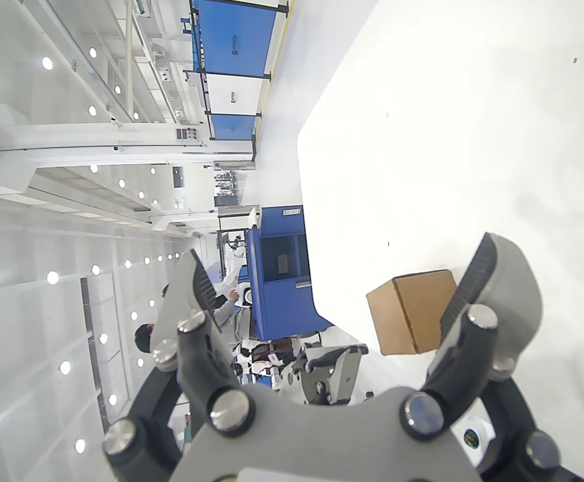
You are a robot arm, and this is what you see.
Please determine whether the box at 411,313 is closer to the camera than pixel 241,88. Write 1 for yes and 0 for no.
1
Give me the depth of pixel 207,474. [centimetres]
Depth: 5.4 centimetres.
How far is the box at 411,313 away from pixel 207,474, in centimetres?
Roughly 27.3 centimetres.
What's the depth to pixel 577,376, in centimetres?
Roughly 18.2 centimetres from the viewpoint.
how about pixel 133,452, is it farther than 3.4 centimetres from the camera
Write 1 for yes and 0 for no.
1
